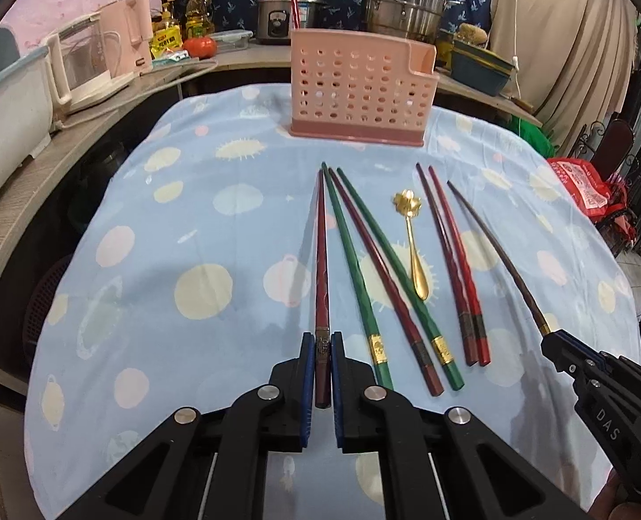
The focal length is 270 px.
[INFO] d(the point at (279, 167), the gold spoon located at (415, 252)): 0.17 m
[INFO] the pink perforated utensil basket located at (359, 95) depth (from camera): 0.28 m
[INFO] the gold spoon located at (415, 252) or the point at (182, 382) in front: the point at (182, 382)
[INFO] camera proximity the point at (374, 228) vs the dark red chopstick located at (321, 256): the dark red chopstick located at (321, 256)
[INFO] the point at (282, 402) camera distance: 0.07 m
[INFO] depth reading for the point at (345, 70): 0.26 m
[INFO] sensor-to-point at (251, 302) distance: 0.18 m
